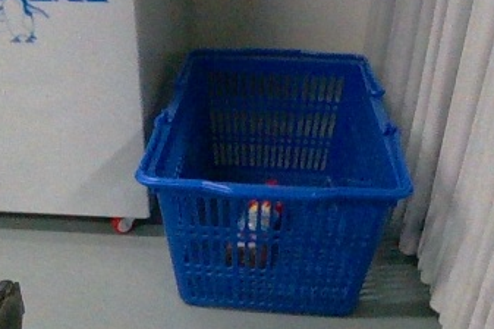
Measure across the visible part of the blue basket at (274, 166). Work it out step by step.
Actual size ~ 32.8 cm
Edges: (138, 171), (410, 189)
Apparent size = sqrt((410 - 138)**2 + (189 - 171)**2) = 273 px
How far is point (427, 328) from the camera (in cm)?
81.8
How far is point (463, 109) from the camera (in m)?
0.719
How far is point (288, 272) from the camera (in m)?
0.808
